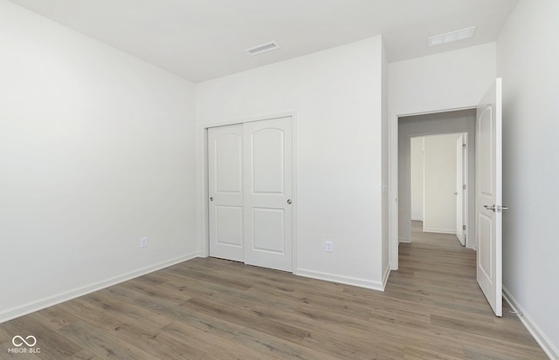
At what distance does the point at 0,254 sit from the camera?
7.16ft

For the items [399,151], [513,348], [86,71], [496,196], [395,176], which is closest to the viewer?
[513,348]

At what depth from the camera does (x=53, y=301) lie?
2.49 metres

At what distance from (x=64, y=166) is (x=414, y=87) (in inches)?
160

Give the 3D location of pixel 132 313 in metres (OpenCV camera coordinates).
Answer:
(-1.31, 1.19, 2.33)

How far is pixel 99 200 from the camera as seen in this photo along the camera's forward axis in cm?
288

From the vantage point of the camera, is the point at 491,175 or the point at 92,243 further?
the point at 92,243

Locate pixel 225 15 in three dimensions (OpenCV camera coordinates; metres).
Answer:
(-0.51, -1.56, 2.47)

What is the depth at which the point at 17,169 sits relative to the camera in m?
2.28

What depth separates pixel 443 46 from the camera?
3.05 metres

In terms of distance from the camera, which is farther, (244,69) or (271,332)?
(244,69)

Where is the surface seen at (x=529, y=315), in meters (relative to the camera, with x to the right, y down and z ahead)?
(1.95, 1.06, 2.04)

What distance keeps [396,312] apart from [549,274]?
3.60 ft

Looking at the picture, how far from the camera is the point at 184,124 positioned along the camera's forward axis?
395 cm

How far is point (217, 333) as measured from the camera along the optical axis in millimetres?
2021

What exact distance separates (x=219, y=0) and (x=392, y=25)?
169 centimetres

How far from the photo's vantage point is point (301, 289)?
2.83 m

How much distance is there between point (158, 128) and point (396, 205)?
11.0 ft

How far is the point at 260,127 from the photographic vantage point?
359cm

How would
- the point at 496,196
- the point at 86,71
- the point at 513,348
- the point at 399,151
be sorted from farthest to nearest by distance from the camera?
the point at 399,151
the point at 86,71
the point at 496,196
the point at 513,348

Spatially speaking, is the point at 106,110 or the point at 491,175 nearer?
the point at 491,175

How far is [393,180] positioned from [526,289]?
64.9 inches

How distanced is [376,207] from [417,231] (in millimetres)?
4019
